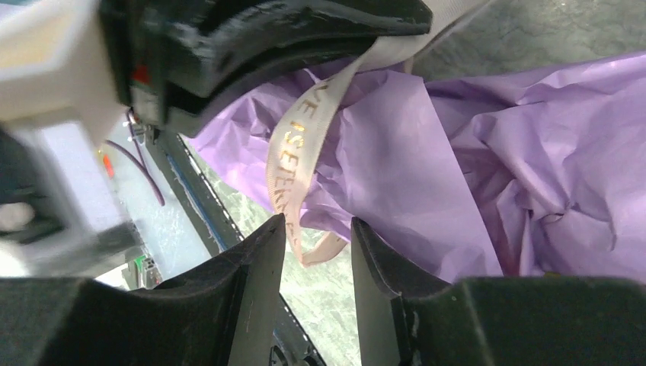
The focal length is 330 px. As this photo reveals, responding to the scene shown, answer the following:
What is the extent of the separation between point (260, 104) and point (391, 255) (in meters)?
0.11

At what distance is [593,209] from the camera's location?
4.11 inches

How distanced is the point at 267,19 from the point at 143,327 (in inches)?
3.48

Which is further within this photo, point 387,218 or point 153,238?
point 153,238

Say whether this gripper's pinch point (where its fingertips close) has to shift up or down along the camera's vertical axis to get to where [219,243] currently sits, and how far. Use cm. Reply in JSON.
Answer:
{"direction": "down", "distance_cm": 7.0}

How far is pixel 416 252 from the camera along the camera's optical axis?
126 millimetres

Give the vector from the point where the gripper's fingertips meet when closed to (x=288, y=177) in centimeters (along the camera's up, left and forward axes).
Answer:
(2.1, 1.4, 1.1)

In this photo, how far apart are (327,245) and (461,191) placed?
10.3 centimetres

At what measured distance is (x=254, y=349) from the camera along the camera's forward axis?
0.09 metres

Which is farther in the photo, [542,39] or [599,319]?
[542,39]

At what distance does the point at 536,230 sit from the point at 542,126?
0.04 meters

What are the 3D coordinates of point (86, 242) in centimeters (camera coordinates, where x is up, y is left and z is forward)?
(-1.4, 5.4, 7.3)

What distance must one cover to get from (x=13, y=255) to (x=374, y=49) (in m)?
0.13

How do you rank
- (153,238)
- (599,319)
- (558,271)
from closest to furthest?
1. (599,319)
2. (558,271)
3. (153,238)

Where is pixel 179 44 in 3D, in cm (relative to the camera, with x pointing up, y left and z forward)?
(3.6, 3.9, 8.6)

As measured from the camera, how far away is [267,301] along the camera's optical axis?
0.11 metres

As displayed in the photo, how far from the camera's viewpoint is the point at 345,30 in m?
0.13

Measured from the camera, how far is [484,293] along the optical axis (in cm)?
3.2

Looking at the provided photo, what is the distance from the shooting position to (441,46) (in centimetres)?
17.8

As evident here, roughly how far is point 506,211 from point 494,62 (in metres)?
0.08

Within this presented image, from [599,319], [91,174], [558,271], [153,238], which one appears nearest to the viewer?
[599,319]

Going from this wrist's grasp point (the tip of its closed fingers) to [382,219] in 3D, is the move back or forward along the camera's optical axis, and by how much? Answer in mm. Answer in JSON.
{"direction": "back", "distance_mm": 20}

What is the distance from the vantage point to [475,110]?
147mm

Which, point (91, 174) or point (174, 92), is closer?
point (91, 174)

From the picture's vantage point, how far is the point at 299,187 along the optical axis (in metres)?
0.16

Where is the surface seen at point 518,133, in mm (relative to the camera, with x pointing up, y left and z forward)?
(19, -73, 126)

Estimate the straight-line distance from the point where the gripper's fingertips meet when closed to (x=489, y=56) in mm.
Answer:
118
